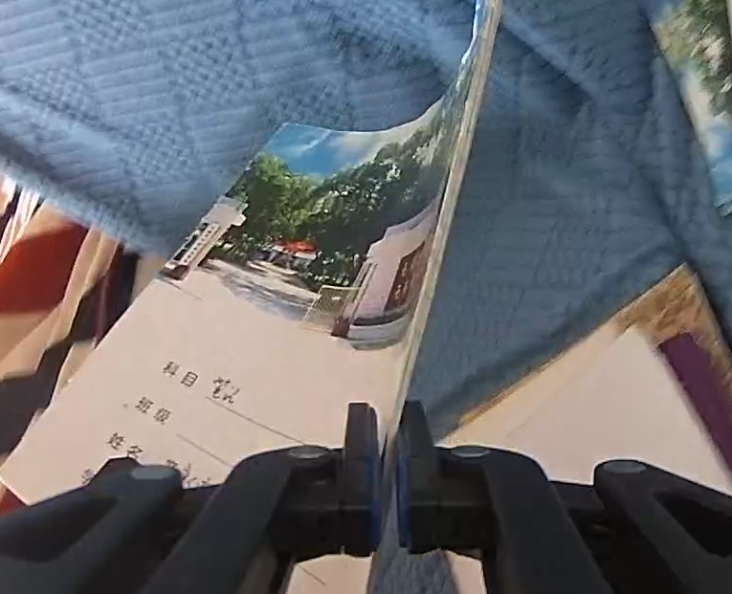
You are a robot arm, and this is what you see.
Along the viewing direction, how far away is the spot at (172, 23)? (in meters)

It's about 0.443 m away.

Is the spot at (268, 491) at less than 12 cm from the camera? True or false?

True

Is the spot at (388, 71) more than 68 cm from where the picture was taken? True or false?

False

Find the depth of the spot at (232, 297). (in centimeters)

The depth is 22.0 cm.

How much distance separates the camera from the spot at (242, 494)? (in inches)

The depth is 3.4 in.

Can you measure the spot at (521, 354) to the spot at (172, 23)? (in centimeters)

That's roughly 32.3 cm.

